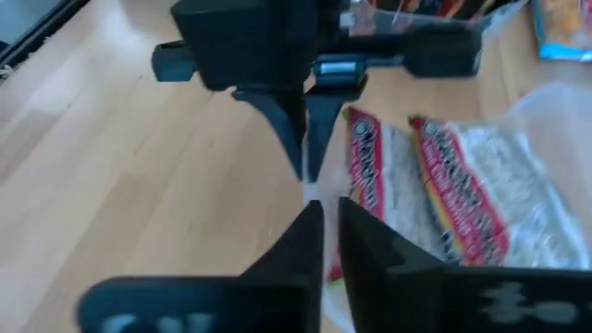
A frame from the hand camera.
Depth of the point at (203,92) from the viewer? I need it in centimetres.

33.1

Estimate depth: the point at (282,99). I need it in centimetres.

17.9

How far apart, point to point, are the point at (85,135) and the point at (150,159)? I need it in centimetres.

7.6

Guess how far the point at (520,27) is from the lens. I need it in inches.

15.9

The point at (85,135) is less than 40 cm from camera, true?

yes

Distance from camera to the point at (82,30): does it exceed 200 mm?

yes

